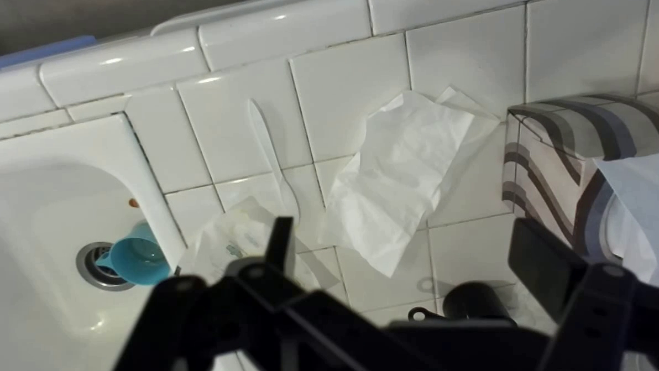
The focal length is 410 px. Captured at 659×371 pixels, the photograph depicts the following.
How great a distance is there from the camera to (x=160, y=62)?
381 millimetres

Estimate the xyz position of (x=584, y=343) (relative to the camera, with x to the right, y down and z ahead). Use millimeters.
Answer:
(51, 32, 81)

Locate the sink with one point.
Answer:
[29,176]

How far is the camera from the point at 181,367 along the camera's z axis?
0.270ft

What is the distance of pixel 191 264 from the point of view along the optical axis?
0.457 m

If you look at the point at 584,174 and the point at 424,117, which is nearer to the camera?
the point at 584,174

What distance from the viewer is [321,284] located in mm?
509

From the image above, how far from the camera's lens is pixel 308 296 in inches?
3.81

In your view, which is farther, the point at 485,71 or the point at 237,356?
the point at 237,356

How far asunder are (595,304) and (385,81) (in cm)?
32.9

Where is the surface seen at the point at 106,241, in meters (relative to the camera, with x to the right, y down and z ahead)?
(-0.385, 0.097, 0.699)

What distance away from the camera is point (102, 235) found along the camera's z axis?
2.273ft

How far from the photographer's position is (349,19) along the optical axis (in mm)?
368

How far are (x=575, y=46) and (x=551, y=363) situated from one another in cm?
40.3

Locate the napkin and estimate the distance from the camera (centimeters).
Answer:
[407,159], 42.2 centimeters

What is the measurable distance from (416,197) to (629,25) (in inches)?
10.03

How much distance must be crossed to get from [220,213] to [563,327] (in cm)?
40.8

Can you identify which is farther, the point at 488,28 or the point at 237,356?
the point at 237,356

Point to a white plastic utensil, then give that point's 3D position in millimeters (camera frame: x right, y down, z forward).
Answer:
[269, 147], at (-63, -39, 422)

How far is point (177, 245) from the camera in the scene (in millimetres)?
473
